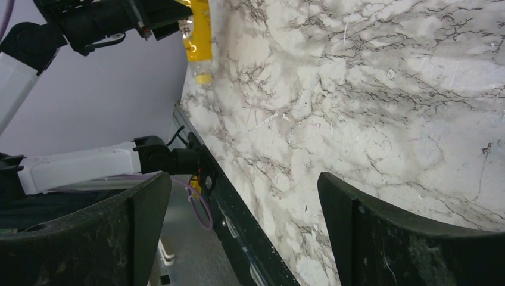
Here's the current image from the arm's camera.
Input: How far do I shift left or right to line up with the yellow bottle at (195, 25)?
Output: Left: 10 centimeters.
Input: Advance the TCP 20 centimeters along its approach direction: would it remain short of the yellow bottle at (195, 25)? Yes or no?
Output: Yes.
